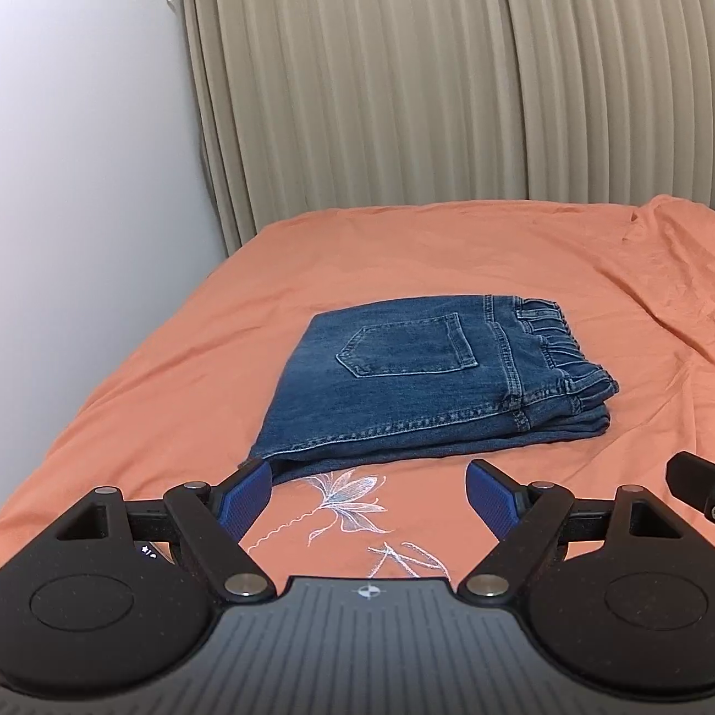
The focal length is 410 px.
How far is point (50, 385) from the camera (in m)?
0.79
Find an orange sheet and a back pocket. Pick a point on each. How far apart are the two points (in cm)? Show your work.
Orange sheet: at (685, 298), depth ≈ 52.7 cm
Back pocket: at (432, 346), depth ≈ 41.3 cm
Difference across the image ≈ 47.3 cm
Depth difference = 52.7 - 41.3 = 11.4 cm
Distance = sqrt(difference across the image^2 + depth difference^2) = sqrt(47.3^2 + 11.4^2) = 48.7 cm
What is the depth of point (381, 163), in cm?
151.9
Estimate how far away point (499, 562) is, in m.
0.07
